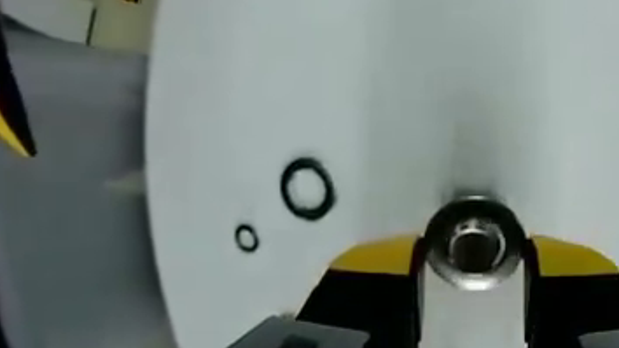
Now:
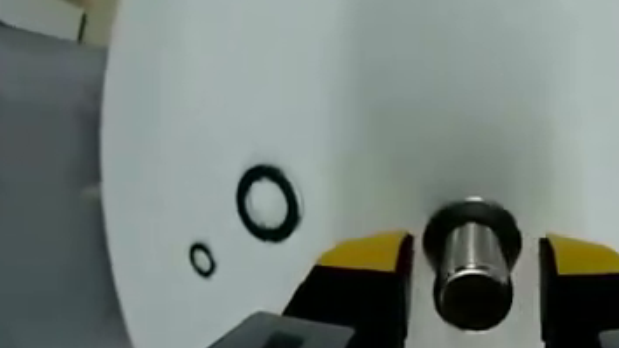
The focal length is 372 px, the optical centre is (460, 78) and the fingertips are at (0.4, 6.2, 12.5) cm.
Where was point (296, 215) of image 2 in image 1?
[332, 198]
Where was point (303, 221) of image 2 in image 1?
[338, 202]
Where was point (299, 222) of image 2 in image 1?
[335, 203]
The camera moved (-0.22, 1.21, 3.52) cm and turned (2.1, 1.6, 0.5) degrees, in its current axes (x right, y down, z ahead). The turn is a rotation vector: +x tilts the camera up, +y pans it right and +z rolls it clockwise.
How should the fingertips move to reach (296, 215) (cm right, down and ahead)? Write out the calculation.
In image 1: (332, 198)
Lens distortion: too large to triangulate
Estimated depth ≈ 14.0 cm
Right of the camera ≈ -7.0 cm
Down from the camera ≈ 5.9 cm
Offset = (right, down, depth) − fingertips = (-7.0, 5.9, 14.0) − (0.4, 6.2, 12.5) = (-7.4, -0.3, 1.5) cm
Would closing now pinch that exact spot? no
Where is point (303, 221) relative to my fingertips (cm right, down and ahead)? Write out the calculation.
In image 1: (338, 202)
Lens distortion: too large to triangulate
Estimated depth ≈ 14.0 cm
Right of the camera ≈ -6.7 cm
Down from the camera ≈ 6.1 cm
Offset = (right, down, depth) − fingertips = (-6.7, 6.1, 14.0) − (0.4, 6.2, 12.5) = (-7.1, -0.1, 1.5) cm
Would closing now pinch that exact spot? no
